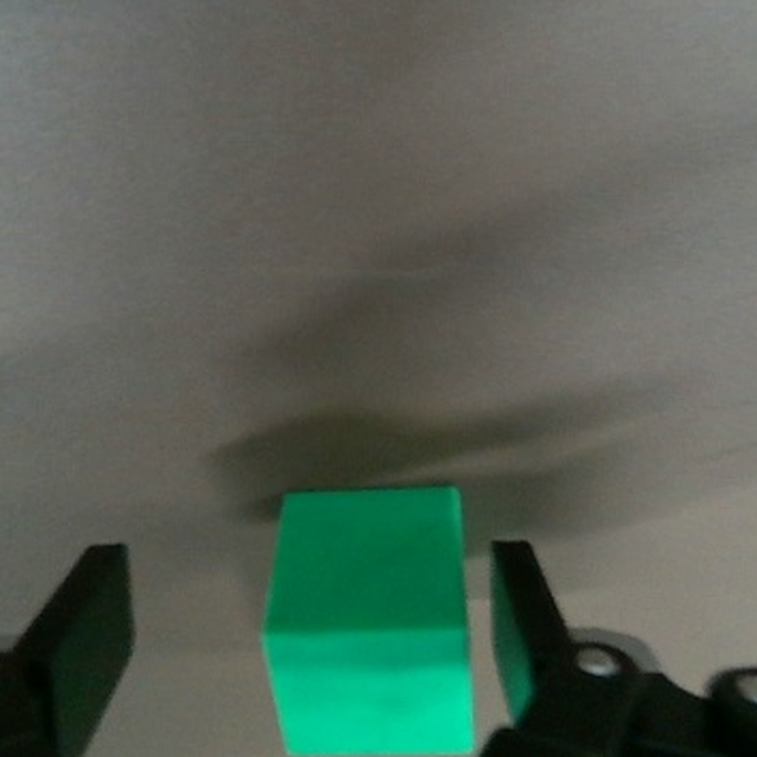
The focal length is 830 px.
Measured sideways from the fingers, the position of the green cube near <366, 621> is 1.1 centimeters right.
